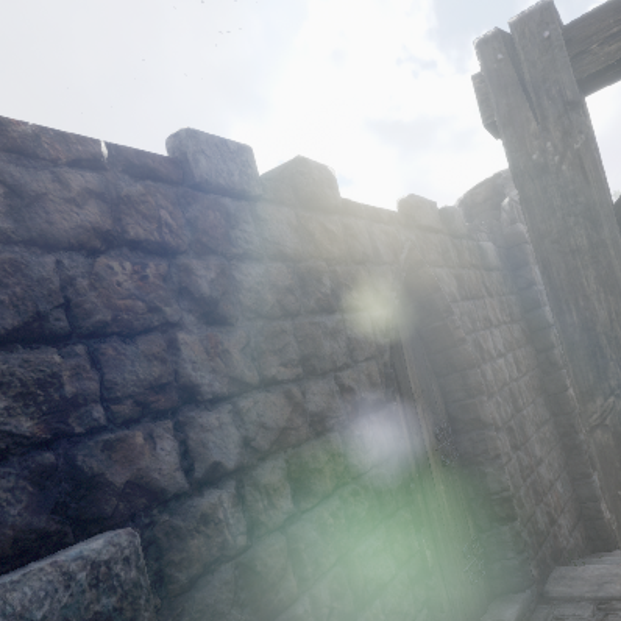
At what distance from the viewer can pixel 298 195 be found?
389 cm

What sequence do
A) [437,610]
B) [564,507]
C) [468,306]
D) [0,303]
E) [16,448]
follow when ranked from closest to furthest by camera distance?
[16,448] → [0,303] → [437,610] → [468,306] → [564,507]

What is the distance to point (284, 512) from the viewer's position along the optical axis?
295 cm

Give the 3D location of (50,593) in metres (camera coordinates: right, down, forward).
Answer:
(-0.83, 0.92, 1.66)

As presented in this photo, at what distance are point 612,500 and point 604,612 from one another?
4.56 m

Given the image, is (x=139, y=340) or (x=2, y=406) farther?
(x=139, y=340)

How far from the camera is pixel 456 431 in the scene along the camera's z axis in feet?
18.3

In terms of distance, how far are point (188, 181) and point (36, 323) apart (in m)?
1.26

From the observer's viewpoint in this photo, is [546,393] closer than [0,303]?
No

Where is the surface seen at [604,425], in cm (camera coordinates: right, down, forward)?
(104, 40, 160)

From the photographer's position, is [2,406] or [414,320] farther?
[414,320]

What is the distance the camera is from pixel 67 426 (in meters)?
2.17

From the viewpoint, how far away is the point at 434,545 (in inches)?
185

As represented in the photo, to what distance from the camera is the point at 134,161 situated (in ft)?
9.41

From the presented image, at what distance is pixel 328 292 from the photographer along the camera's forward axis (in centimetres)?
388

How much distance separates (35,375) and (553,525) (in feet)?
21.9

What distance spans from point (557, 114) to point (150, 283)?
202 centimetres

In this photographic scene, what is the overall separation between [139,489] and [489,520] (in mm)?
4511

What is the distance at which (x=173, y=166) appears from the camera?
3.07m

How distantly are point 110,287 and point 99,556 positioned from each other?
1.24 metres

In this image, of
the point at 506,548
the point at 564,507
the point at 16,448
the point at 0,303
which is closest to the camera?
the point at 16,448

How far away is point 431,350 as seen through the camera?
18.4ft

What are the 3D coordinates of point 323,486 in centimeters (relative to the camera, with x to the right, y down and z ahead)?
(10, 119, 327)
